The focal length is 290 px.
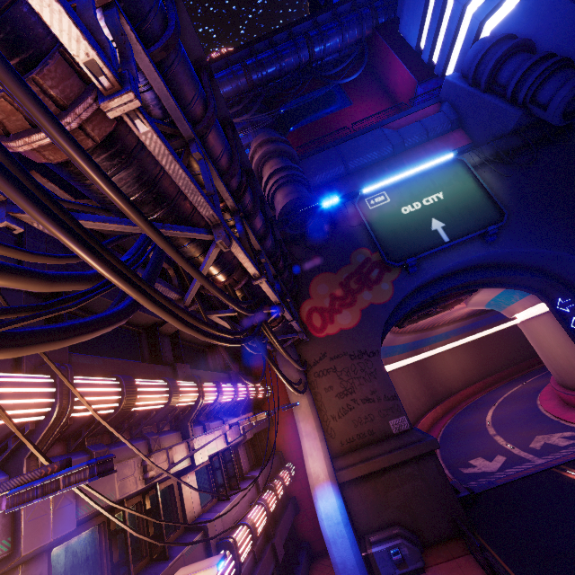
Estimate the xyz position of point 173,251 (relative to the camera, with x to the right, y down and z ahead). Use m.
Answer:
(-1.41, -0.45, 3.56)

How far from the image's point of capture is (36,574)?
447 cm

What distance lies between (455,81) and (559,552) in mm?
27792

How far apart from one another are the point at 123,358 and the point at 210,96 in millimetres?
7475

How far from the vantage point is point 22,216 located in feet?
11.1

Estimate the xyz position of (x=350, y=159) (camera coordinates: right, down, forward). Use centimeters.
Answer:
(511, -1032, 2317)

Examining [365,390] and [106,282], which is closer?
[106,282]

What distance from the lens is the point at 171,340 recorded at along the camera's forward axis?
11234mm

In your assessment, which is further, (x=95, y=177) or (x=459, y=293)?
(x=459, y=293)

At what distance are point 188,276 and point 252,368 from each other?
12.9 metres

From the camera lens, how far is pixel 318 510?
11.6 m

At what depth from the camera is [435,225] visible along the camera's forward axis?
58.5 feet

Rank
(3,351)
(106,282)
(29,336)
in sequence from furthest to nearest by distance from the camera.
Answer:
1. (106,282)
2. (29,336)
3. (3,351)

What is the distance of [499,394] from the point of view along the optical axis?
130ft

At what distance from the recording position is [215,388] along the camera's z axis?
10.9 metres

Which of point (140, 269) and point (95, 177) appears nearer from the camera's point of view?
point (95, 177)

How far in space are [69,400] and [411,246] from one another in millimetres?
17627

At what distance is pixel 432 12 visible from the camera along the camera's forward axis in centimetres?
2645

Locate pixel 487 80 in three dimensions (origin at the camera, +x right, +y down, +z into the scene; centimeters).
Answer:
(1335, -1383, 1920)

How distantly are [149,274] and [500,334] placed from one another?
213ft

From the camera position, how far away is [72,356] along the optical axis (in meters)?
6.11

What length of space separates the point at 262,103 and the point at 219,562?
47578mm

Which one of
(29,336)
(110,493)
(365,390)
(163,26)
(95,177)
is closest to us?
(29,336)
